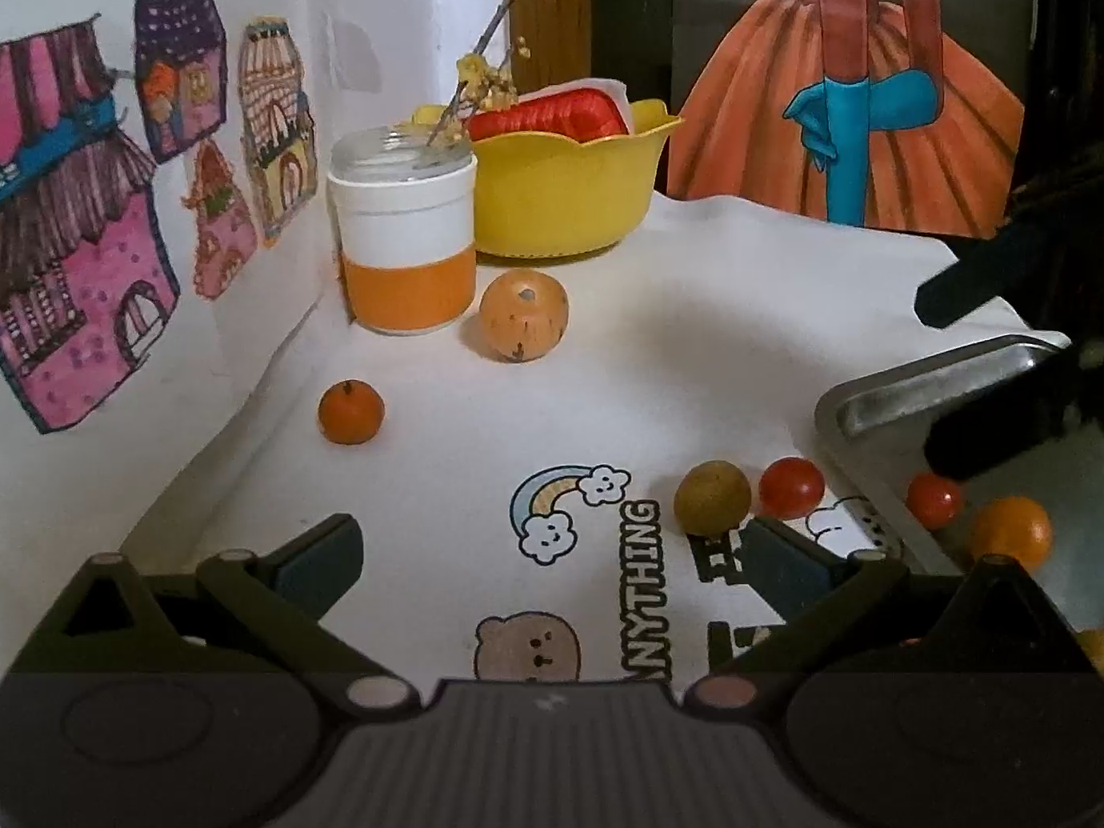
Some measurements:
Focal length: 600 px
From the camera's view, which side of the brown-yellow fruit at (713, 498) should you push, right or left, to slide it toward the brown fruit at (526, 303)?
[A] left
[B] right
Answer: B
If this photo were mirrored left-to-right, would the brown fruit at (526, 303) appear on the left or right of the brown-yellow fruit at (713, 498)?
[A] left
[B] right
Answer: B
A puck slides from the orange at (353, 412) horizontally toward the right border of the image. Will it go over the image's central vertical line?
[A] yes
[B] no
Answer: A
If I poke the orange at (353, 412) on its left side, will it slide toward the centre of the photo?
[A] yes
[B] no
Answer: A
